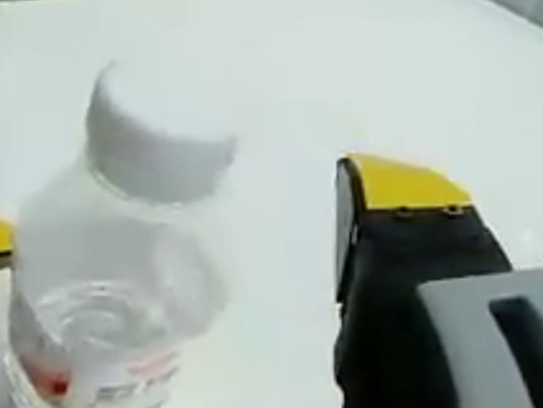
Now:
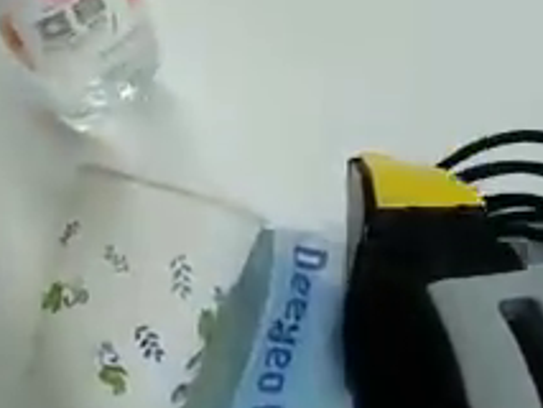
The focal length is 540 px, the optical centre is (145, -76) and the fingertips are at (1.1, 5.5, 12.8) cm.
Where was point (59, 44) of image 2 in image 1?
[109, 403]
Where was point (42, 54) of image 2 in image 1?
[83, 405]
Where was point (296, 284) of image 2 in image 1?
out of view
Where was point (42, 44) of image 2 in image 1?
[91, 400]
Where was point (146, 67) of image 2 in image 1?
out of view
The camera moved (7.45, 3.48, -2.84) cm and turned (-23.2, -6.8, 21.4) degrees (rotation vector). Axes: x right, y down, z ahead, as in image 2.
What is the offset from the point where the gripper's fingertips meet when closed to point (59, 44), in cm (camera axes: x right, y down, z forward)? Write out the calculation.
In image 1: (109, 403)
Lens distortion: too large to triangulate
Depth by eye ~ 17.6 cm
Right of the camera = (x - centre x) * depth / focal length = (59 - 145) * 17.6 / 540 = -2.8 cm
Down from the camera = (y - centre y) * depth / focal length = (44 - (-76)) * 17.6 / 540 = 3.9 cm
From the fingertips = (right, down, depth) - fingertips = (-2.8, 3.9, 17.6) - (1.1, 5.5, 12.8) = (-3.9, -1.6, 4.8) cm
Between the fingers? no
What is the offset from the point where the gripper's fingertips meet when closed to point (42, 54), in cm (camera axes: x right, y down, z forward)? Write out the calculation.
In image 1: (83, 405)
Lens distortion: too large to triangulate
Depth by eye ~ 17.8 cm
Right of the camera ~ -3.5 cm
Down from the camera ~ 4.5 cm
From the fingertips = (right, down, depth) - fingertips = (-3.5, 4.5, 17.8) - (1.1, 5.5, 12.8) = (-4.6, -1.0, 5.0) cm
Between the fingers? no
